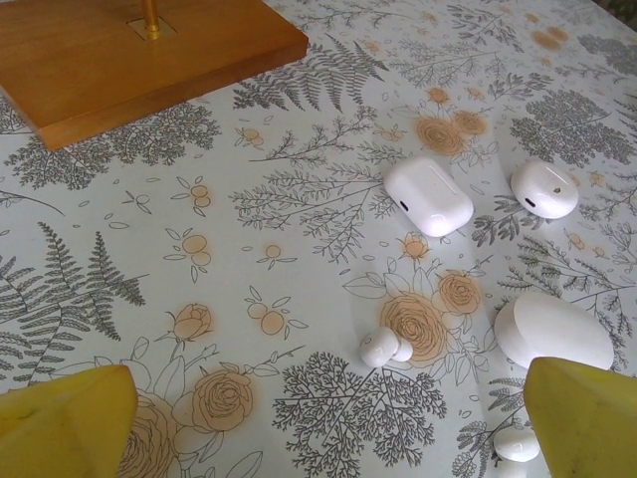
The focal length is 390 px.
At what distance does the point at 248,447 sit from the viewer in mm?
166

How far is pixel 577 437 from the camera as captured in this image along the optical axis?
3.10 inches

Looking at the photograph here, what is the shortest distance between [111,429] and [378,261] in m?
0.172

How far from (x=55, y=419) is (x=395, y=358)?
0.157 metres

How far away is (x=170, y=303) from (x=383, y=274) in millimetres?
119

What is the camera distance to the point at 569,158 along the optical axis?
34.3cm

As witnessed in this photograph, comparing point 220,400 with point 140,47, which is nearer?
point 220,400

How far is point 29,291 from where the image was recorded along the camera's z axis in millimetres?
180

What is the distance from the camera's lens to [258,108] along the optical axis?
0.935ft

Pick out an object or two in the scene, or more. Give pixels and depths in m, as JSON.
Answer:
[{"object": "tiny glossy white plastic earbud", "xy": [383, 347], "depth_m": 0.191}]

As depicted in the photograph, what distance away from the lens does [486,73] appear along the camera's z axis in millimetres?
393

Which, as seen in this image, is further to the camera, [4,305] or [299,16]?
[299,16]

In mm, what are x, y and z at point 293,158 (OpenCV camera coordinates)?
(-20, -55, 265)

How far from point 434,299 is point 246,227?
11.8 centimetres

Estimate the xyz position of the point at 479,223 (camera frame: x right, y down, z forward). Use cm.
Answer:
(11.0, -1.1, 27.2)

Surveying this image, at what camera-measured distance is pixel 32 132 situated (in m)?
0.228

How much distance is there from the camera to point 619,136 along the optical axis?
0.384m

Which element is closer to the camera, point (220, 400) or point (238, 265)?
point (220, 400)
